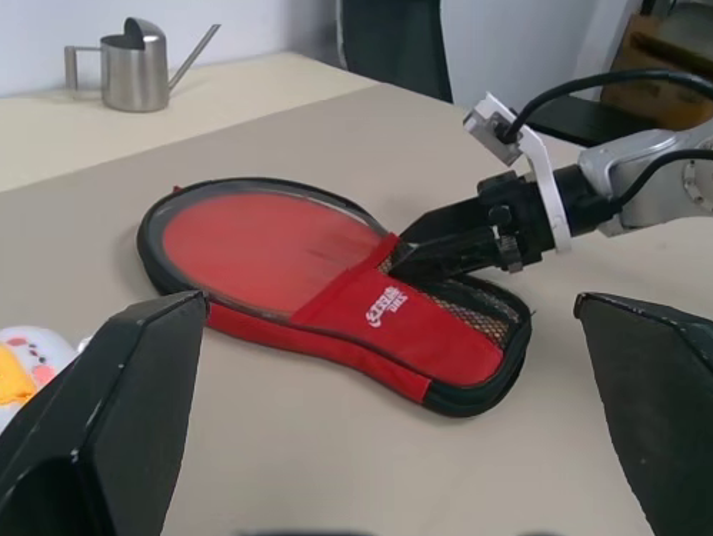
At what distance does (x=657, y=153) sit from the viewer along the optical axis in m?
0.332

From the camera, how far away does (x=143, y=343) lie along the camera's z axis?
0.073 metres

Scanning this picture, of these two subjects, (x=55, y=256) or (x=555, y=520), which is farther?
(x=55, y=256)

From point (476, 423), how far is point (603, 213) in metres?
0.155

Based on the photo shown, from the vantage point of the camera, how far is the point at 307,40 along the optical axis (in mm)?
1036

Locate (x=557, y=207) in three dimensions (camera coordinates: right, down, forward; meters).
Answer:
(0.123, -0.037, 0.344)

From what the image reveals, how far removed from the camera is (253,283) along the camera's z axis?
1.206 ft

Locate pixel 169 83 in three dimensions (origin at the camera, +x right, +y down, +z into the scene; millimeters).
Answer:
(-223, -220, 664)

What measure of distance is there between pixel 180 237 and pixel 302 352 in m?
0.134

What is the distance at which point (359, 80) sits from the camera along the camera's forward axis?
90.8 cm

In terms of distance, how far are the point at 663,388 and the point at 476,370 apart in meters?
0.246

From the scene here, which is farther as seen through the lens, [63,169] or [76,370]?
[63,169]

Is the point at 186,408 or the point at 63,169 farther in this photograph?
the point at 63,169

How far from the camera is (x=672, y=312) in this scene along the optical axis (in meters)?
0.083

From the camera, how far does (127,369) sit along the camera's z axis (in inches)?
2.66

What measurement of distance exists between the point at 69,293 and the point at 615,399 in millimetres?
334

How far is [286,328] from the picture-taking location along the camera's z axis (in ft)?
1.076

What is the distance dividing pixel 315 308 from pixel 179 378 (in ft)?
0.866

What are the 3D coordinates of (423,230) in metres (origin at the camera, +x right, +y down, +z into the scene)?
(0.046, -0.025, 0.390)

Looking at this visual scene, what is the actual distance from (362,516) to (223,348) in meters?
0.128

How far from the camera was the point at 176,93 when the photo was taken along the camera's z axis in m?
0.713

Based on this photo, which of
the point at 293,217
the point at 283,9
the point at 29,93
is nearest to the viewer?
the point at 293,217

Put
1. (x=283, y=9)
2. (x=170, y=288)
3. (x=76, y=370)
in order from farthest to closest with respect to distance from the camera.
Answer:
1. (x=283, y=9)
2. (x=170, y=288)
3. (x=76, y=370)
